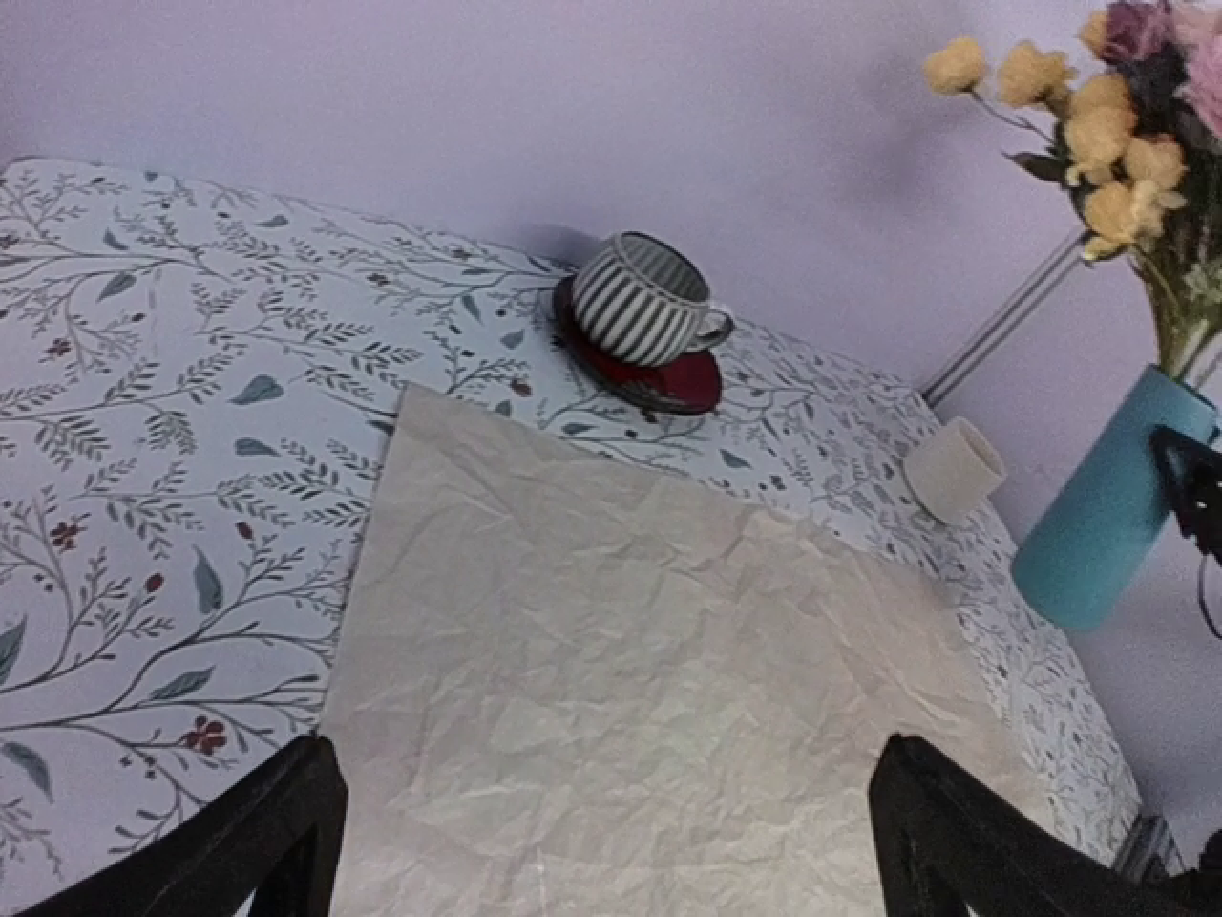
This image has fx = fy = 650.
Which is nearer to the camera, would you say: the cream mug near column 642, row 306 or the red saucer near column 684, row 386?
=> The cream mug sits closer.
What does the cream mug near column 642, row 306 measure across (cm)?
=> Probably around 10.2 cm.
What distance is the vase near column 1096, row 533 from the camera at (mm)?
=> Roughly 382 mm.
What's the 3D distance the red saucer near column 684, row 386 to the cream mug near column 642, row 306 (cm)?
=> Best guess: 9.2 cm.
